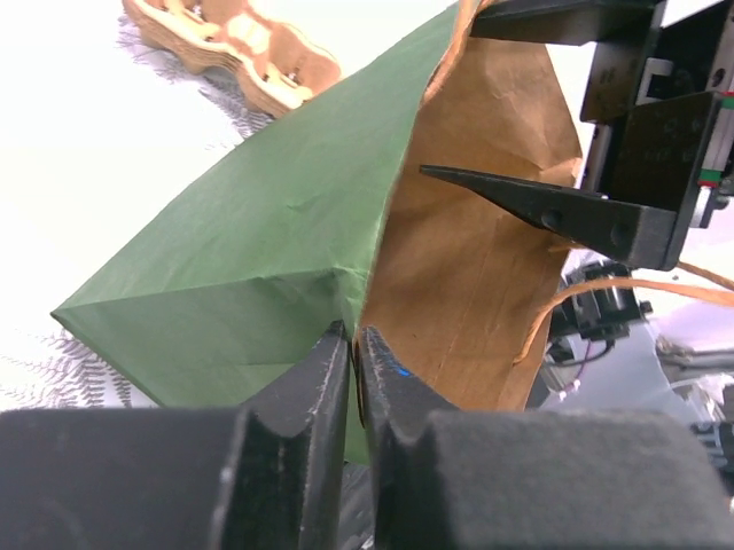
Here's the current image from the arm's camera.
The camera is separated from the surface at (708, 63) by 6.4 inches.
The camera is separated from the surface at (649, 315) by 19.0 inches.
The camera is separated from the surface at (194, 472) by 1.2 inches.
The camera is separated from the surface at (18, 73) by 14.0 inches.
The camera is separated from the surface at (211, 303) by 6.8 inches.
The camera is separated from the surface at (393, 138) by 5.9 inches.
